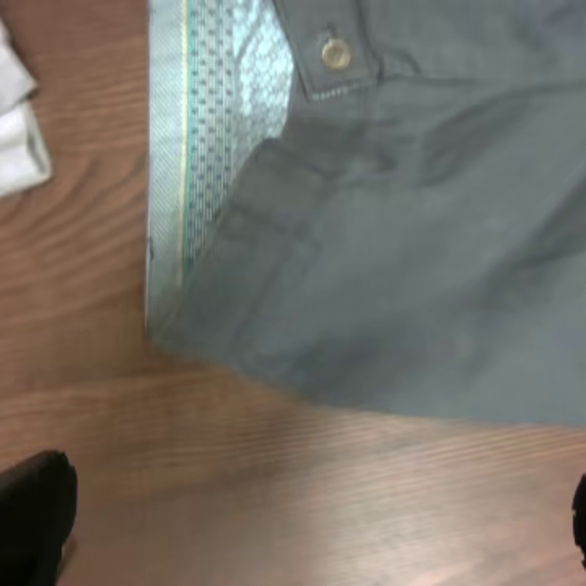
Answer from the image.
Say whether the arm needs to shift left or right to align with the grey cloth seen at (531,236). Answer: right
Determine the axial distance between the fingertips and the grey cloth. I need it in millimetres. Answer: approx. 214 mm
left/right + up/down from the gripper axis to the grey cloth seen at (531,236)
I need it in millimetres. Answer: right: 116 mm; down: 31 mm
